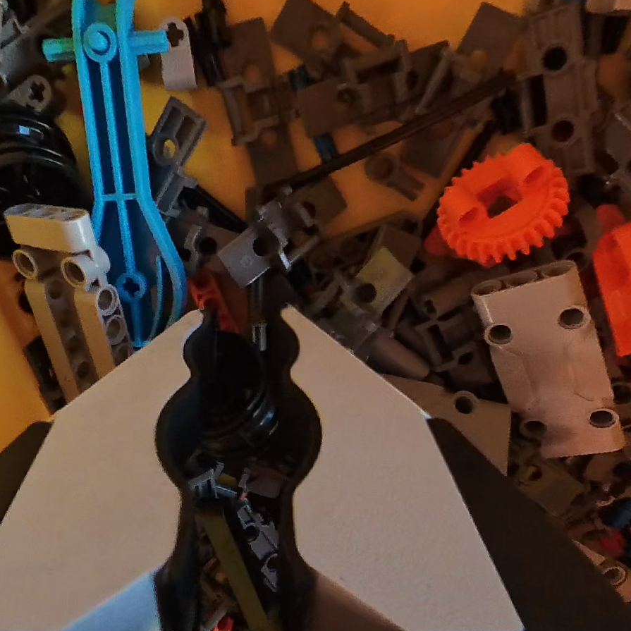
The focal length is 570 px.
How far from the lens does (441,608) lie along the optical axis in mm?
66

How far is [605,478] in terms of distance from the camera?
0.594 feet

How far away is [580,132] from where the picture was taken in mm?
147

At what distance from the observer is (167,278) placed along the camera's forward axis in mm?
140

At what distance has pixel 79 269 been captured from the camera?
0.122 m

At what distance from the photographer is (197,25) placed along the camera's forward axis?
0.457ft

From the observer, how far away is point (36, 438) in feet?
0.280

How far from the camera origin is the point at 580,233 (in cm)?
15.5

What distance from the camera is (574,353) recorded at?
147 mm
